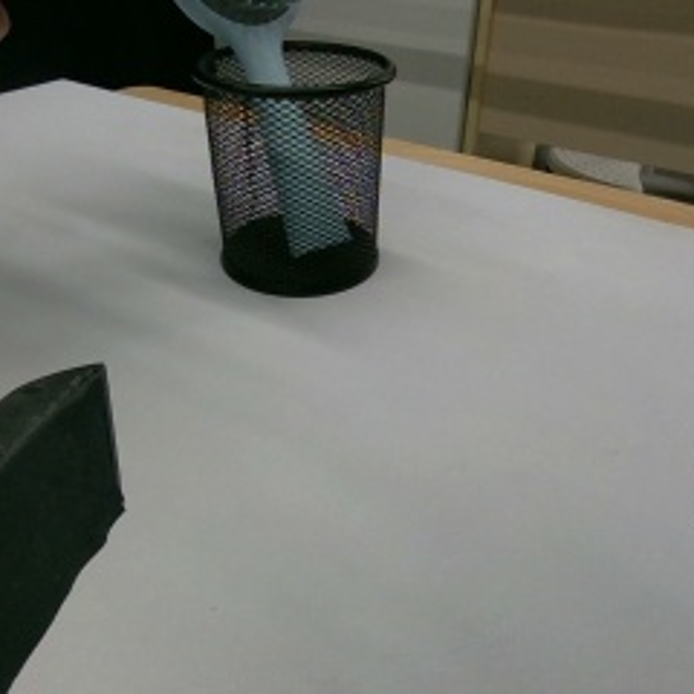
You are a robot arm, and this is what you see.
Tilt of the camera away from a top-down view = 54°
